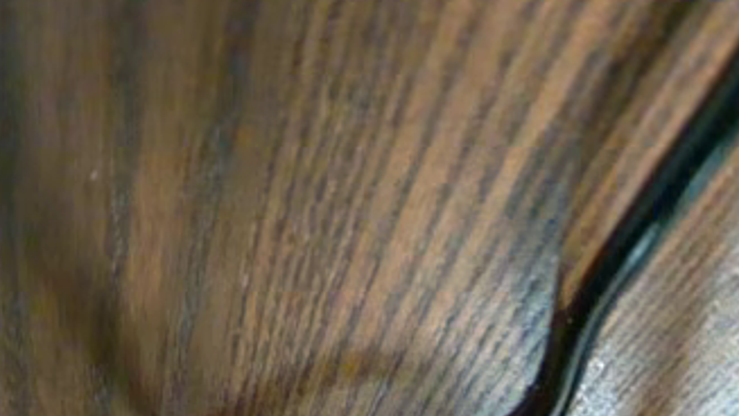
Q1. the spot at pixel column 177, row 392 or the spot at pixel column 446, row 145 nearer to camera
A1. The spot at pixel column 446, row 145.

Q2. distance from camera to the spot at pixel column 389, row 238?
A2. 72 mm.

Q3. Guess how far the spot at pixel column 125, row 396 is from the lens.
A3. 98 mm.

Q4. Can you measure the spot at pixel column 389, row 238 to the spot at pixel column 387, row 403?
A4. 26 mm.

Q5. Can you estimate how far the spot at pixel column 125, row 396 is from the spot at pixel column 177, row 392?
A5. 9 mm.

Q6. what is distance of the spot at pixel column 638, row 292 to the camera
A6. 70 mm.

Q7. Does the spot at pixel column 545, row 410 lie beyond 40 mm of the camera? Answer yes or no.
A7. Yes.

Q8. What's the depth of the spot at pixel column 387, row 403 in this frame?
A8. 88 mm.

